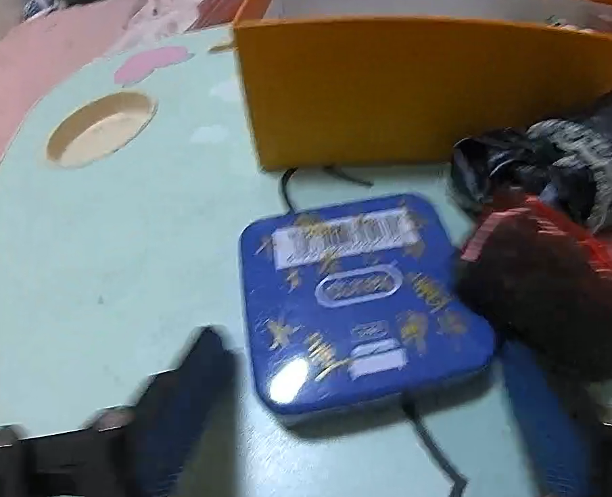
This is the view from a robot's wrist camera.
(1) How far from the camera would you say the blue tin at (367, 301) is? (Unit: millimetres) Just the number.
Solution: 108
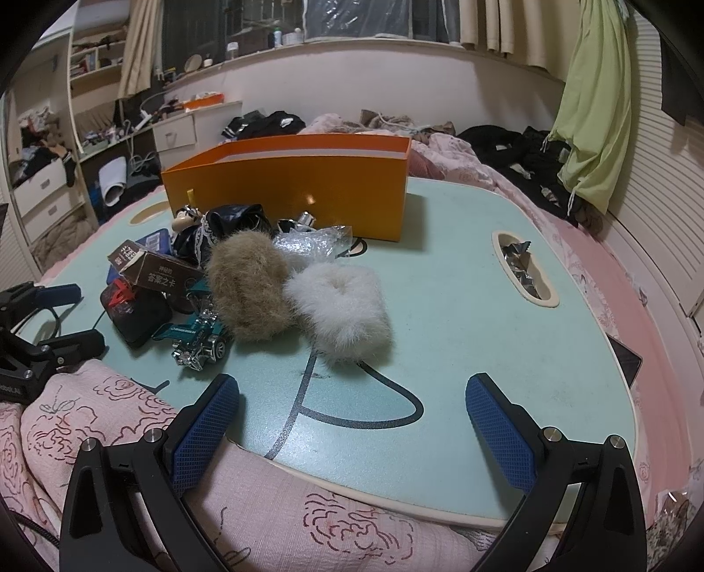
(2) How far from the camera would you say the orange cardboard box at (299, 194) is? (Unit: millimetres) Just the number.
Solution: 193
